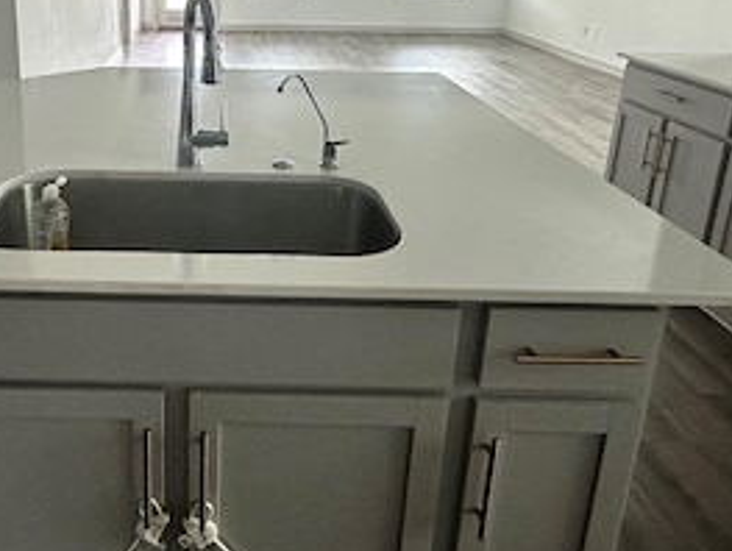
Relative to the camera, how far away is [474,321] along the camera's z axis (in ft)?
3.84

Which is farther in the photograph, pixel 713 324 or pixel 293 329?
pixel 713 324

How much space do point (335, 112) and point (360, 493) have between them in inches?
38.9

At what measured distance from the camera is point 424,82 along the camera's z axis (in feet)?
7.47

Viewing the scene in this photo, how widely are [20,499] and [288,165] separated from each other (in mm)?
803

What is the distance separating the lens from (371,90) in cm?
213

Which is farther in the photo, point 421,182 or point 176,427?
point 421,182

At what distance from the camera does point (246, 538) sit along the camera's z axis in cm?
130

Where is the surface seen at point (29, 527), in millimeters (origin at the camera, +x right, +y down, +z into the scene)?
(-592, 429, 1208)

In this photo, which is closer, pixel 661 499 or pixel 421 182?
pixel 421 182

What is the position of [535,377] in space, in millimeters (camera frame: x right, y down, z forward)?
(239, 139, 1224)

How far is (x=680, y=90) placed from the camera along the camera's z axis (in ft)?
9.64

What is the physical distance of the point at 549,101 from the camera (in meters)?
6.16

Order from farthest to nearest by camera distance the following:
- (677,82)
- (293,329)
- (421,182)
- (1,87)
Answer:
(677,82)
(1,87)
(421,182)
(293,329)

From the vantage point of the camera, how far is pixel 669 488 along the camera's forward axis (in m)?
2.19

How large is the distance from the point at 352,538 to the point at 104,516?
427 millimetres

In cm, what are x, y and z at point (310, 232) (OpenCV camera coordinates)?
(-14, -10, 155)

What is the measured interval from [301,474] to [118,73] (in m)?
1.53

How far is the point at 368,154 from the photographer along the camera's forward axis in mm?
1567

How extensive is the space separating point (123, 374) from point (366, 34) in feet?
28.4

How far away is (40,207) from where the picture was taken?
4.30ft

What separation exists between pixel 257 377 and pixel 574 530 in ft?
2.04

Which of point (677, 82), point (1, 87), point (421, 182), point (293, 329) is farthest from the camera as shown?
point (677, 82)
